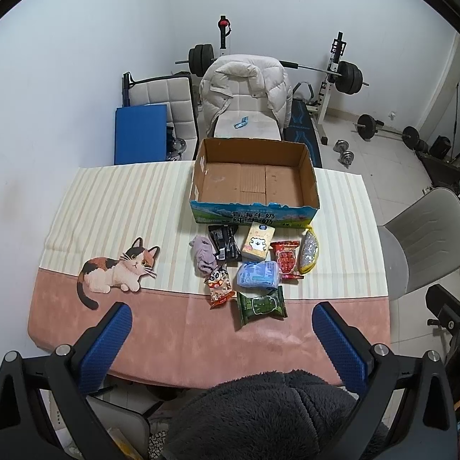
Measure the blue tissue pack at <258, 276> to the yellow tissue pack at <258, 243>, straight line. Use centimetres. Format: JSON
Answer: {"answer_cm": 8.8}
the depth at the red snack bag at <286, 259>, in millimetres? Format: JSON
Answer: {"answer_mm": 548}
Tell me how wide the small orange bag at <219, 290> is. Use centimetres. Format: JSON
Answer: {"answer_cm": 5.5}
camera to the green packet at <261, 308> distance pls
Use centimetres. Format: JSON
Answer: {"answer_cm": 48.3}
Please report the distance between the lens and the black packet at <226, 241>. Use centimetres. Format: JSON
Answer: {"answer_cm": 58.5}
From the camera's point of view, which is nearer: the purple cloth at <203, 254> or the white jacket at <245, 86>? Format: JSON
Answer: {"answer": "purple cloth"}
